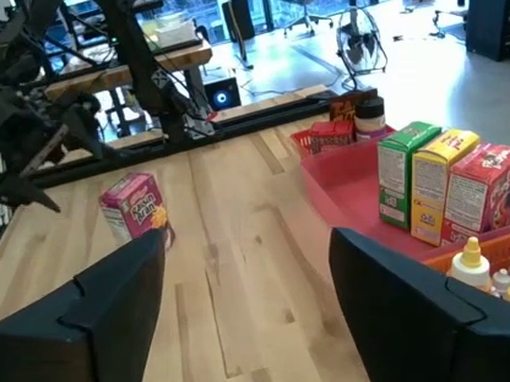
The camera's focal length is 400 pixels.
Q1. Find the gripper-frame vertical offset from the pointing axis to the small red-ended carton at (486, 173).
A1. down 74 millimeters

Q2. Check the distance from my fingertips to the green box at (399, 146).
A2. roughly 418 millimeters

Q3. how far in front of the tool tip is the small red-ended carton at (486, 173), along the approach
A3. roughly 273 millimeters

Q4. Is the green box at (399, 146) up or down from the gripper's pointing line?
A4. down

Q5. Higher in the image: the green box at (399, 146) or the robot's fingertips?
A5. the green box at (399, 146)

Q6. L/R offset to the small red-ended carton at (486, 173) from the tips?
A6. right 253 millimeters

